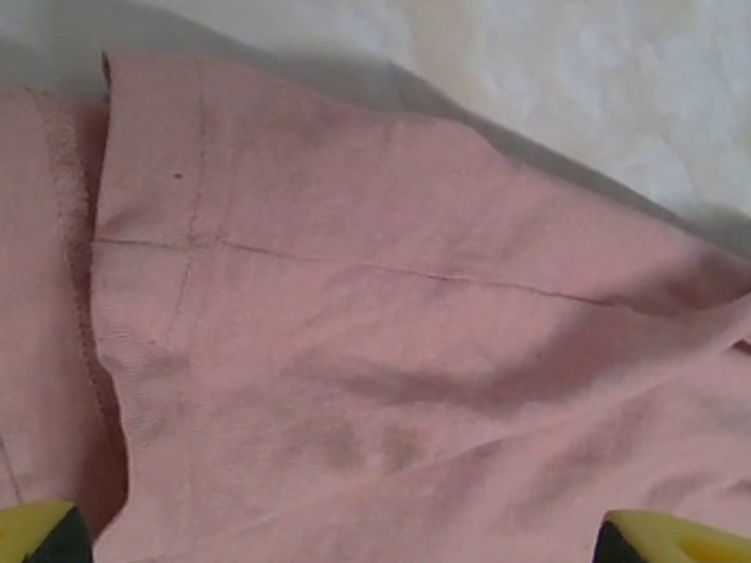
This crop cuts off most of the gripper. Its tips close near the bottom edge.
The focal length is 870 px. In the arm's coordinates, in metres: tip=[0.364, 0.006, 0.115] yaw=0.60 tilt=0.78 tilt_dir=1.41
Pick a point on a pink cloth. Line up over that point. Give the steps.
Pink cloth: pixel (341, 367)
Spot straight below the gripper: (70, 436)
Error right in the picture ≈ 0.059 m
Error up in the picture ≈ 0.012 m
Picture right, in the arm's axes = (cos(yaw), sin(yaw)) = (cos(0.60), sin(0.60)) = (0.825, 0.565)
Picture up, in the arm's axes = (-sin(yaw), cos(yaw)) = (-0.565, 0.825)
Move = error right × picture right + error up × picture up = 0.059 × (0.825, 0.565) + 0.012 × (-0.565, 0.825) = (0.042, 0.043) m
Target = tip + move = (0.364, 0.006) + (0.042, 0.043) = (0.406, 0.049) m
Length of the move = √(0.042² + 0.043²) = 0.060 m
Lined up before the move (within 0.02 m)? 0.060 ≥ 0.02, so no
